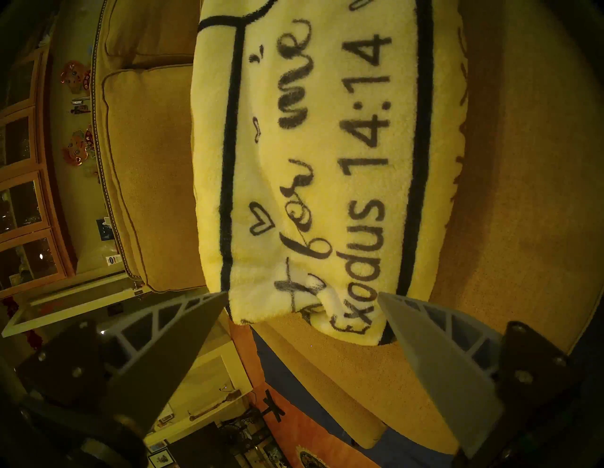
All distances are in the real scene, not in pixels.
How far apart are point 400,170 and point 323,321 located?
0.467ft

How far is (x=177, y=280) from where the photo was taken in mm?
678

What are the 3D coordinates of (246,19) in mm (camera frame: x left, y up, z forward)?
(53, 206, 185)

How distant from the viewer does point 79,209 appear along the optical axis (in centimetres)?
156.8

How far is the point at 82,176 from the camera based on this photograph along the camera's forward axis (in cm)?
152.2

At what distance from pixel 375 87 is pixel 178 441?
14.722 feet

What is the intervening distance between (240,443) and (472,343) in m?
4.361

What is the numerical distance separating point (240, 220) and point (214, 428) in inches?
168.32

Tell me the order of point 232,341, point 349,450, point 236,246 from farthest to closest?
point 232,341, point 349,450, point 236,246

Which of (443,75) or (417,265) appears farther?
(417,265)

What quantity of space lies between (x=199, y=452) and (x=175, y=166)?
4209 mm

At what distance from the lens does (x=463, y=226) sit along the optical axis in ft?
0.565

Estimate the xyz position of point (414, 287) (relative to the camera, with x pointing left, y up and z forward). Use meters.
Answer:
(-0.086, -0.041, 0.170)

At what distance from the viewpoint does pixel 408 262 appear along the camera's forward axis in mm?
160

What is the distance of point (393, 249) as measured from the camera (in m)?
0.158

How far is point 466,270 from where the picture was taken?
17.8 cm

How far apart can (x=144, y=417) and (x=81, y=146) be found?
229.9cm

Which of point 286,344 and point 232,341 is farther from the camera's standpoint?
point 232,341

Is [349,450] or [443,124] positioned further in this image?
[349,450]

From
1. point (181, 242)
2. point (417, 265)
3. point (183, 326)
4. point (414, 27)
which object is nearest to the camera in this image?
point (183, 326)

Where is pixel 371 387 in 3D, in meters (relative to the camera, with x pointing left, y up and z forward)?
(-0.098, -0.216, 0.302)

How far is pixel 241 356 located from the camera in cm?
307.3

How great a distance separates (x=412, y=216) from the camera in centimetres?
15.0
